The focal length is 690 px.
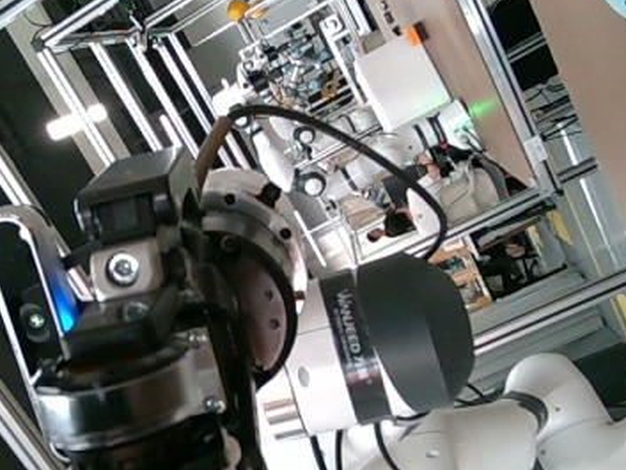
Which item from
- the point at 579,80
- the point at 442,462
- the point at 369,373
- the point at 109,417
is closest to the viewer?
the point at 109,417

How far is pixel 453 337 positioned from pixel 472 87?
7.311ft

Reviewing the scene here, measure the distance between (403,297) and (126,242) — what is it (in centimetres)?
24.1

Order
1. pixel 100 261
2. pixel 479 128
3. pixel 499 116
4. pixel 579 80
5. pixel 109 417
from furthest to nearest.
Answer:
pixel 479 128 → pixel 499 116 → pixel 579 80 → pixel 100 261 → pixel 109 417

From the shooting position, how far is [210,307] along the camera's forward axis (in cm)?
18.2

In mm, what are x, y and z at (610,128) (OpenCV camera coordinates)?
(555, -199, 1366)

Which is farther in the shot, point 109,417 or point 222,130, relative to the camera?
point 222,130

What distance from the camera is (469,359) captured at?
0.381 meters

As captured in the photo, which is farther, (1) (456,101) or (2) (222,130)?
(1) (456,101)

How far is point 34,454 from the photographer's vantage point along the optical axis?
3.424 ft

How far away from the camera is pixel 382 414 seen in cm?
38.9

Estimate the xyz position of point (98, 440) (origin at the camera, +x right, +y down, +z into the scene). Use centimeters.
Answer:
(-3.8, 3.7, 11.8)

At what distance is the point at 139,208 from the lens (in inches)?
6.27

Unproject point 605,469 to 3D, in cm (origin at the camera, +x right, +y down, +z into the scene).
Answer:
(36.3, 29.3, 88.8)

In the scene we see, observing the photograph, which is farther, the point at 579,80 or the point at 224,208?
the point at 579,80

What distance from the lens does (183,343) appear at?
13.2 centimetres

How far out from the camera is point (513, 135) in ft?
7.260

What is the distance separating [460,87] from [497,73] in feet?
2.046

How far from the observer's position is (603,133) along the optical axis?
1.415 metres

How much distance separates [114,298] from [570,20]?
1.309 meters

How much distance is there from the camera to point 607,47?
1187mm

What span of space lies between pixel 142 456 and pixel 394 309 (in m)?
0.262

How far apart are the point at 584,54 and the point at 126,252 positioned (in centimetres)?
131.4
